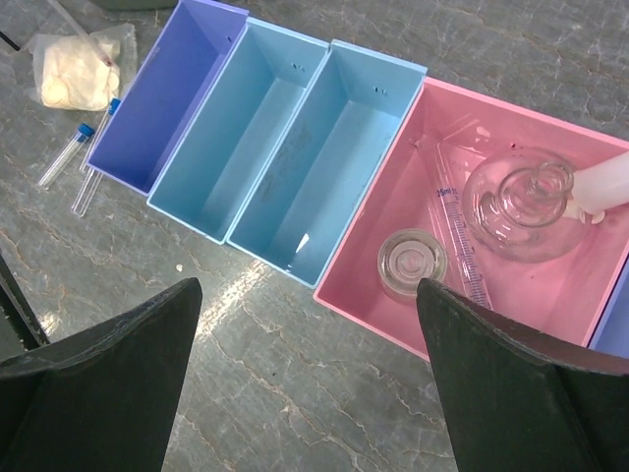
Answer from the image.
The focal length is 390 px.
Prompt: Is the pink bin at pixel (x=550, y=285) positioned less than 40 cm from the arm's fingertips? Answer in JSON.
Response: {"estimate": true}

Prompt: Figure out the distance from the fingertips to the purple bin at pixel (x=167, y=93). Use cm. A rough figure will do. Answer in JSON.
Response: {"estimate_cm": 29}

